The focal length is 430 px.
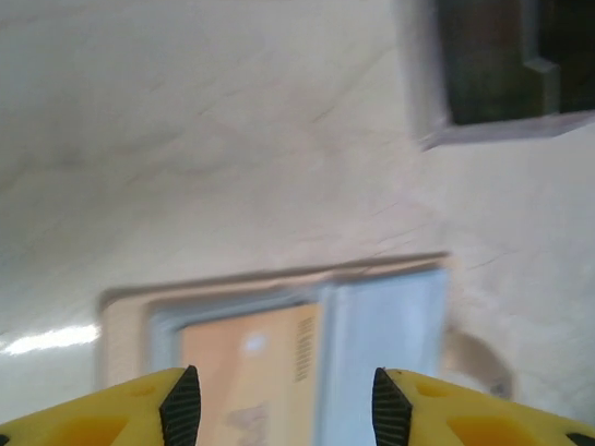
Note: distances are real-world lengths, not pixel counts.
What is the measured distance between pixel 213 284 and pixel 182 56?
7.3cm

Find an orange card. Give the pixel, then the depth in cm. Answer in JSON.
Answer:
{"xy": [251, 392], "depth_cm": 15.0}

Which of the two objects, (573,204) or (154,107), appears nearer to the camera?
(154,107)

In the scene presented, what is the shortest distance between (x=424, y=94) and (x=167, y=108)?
4.21 inches

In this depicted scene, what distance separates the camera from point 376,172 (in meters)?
0.174

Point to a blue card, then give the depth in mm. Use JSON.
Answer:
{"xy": [381, 359], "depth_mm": 187}

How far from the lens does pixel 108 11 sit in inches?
4.46

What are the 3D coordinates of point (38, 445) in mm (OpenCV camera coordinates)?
(-37, 32, 59)

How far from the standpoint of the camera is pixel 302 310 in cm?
15.8

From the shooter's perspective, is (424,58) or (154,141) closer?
(154,141)

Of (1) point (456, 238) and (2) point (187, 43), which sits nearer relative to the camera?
(2) point (187, 43)

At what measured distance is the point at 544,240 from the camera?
0.252m

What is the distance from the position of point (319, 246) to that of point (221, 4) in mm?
90

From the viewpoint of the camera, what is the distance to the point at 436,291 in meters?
0.199

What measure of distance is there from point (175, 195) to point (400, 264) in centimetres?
10.6

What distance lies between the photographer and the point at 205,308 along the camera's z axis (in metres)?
0.145

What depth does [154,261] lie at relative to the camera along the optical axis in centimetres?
13.4

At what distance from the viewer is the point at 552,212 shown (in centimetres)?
25.1

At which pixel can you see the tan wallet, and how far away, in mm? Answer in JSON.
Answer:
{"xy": [126, 337], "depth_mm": 133}

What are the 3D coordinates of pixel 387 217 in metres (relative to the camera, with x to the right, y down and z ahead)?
(0.038, -0.002, 0.182)
